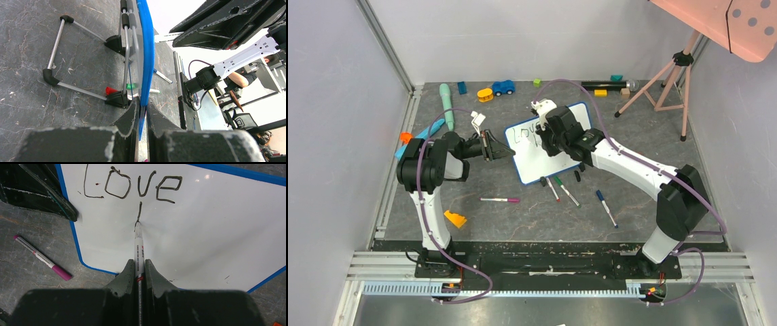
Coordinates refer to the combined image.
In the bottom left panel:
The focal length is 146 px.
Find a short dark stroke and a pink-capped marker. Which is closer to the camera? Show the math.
Short dark stroke: at (139, 209), depth ≈ 16.8 cm
Pink-capped marker: at (42, 257), depth ≈ 28.9 cm
Depths: 16.8 < 28.9
Closer: short dark stroke
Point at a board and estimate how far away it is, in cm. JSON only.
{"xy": [209, 231], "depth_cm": 17.2}
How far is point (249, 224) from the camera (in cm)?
15.6
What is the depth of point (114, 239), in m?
0.21
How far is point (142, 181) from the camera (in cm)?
14.4
